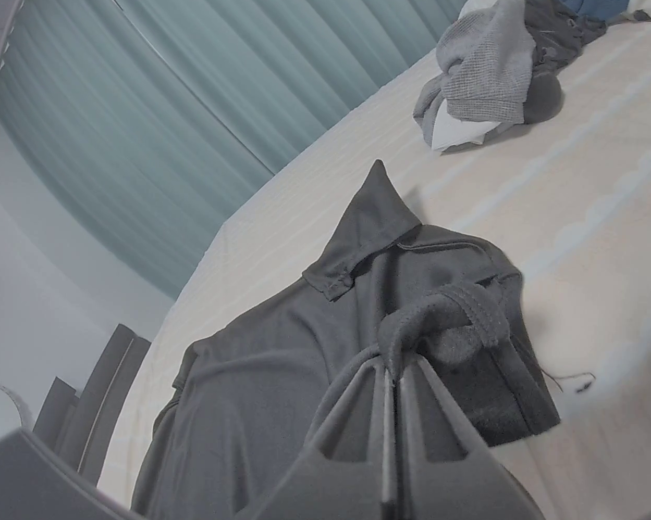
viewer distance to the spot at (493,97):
18.5 cm
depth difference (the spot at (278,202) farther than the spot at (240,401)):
48.0 cm
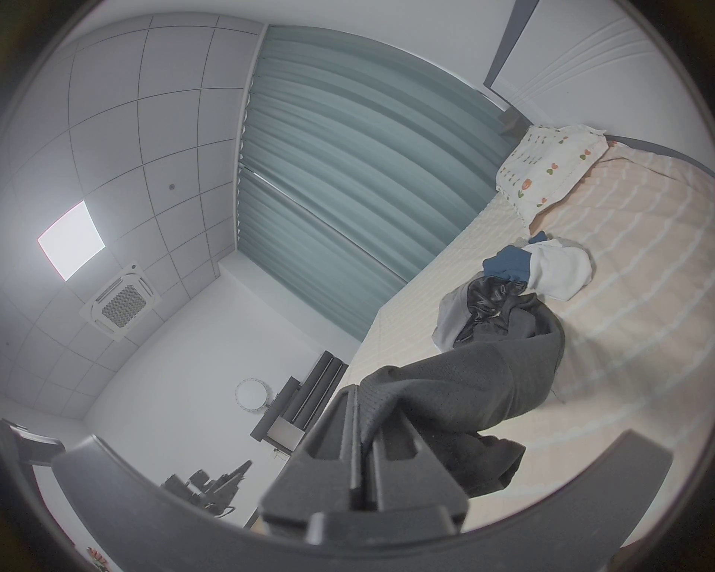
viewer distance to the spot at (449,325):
53.3 cm
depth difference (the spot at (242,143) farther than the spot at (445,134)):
66.9 cm
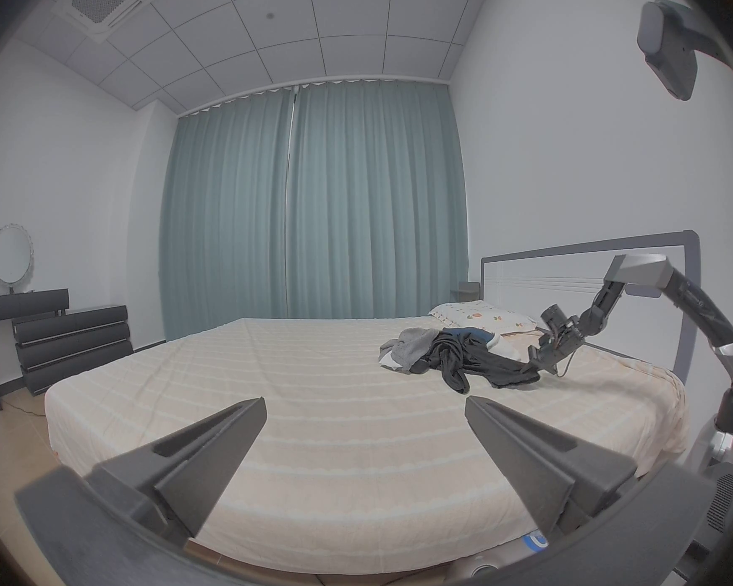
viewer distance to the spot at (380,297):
194.3 cm
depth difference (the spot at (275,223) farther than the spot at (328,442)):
152.0 cm
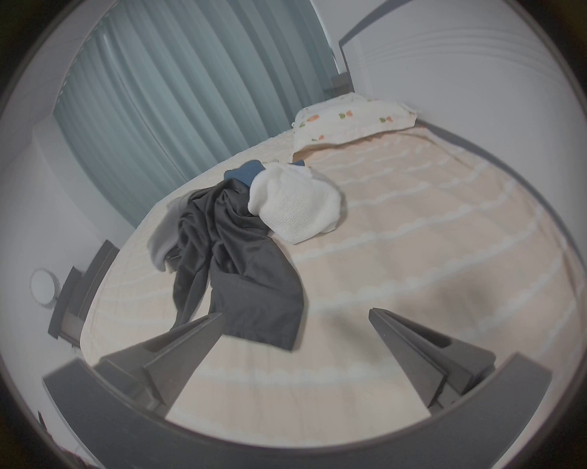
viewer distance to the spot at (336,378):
11.7 cm
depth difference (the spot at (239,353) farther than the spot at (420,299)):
3.2 cm
